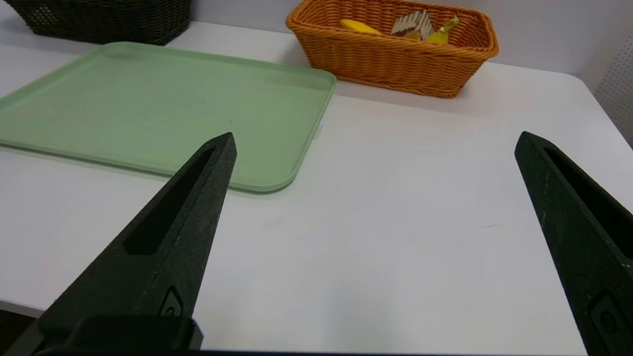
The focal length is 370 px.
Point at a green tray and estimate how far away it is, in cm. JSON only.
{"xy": [148, 107], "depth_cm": 45.9}
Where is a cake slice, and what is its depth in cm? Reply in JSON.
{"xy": [410, 25], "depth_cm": 55.7}
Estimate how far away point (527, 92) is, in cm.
58.2
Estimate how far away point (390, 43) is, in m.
0.469
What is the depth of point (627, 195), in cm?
39.9
